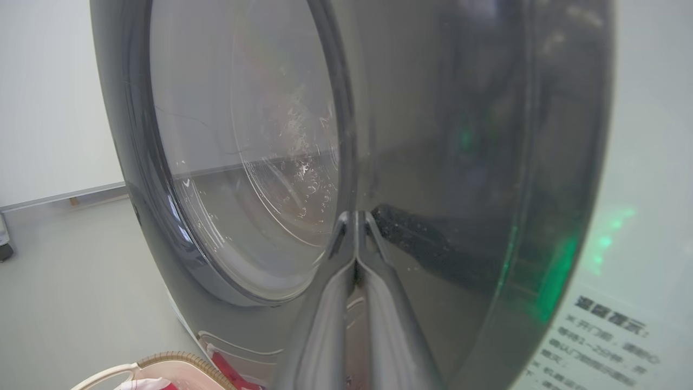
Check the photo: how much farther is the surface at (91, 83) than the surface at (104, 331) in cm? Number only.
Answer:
25.0
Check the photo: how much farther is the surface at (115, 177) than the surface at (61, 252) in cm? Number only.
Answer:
18.5
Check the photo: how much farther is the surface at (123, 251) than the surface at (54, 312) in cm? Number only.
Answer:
21.3
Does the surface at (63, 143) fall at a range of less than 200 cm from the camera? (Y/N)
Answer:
Y.
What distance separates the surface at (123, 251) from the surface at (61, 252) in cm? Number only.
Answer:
16.4
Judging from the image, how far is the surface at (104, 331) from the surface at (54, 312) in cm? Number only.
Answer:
14.2
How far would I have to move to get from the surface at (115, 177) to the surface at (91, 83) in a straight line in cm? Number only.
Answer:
30.3
